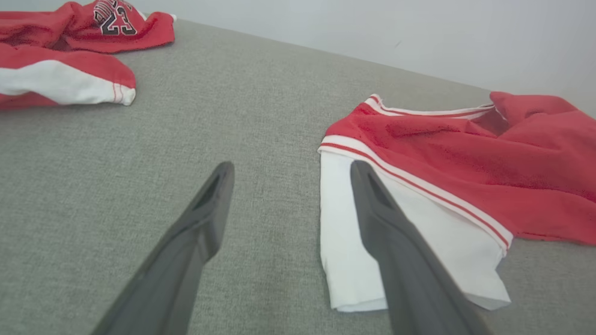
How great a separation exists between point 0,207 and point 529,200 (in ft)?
1.19

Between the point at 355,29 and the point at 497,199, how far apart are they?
484 mm

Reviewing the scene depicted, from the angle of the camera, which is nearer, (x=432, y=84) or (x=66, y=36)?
(x=66, y=36)

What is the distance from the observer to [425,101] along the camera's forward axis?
1.189ft

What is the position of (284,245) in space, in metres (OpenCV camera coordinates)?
(-0.008, 0.050, 0.184)

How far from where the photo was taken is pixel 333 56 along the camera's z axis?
42.7cm

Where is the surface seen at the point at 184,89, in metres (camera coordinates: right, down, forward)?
(-0.105, -0.072, 0.263)

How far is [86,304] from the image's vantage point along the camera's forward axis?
0.14 meters

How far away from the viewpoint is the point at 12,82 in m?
0.18

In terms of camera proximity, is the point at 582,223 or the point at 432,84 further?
the point at 432,84

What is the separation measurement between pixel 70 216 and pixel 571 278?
0.36 m

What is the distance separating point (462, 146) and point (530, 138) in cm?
5.9

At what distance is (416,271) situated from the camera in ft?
0.22

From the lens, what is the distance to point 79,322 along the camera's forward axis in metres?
0.14

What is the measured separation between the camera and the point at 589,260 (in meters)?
0.23

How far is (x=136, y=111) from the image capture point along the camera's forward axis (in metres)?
0.23

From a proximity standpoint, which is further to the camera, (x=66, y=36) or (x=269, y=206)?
(x=66, y=36)

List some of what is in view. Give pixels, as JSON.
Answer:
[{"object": "red-and-white striped band", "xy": [416, 179]}]
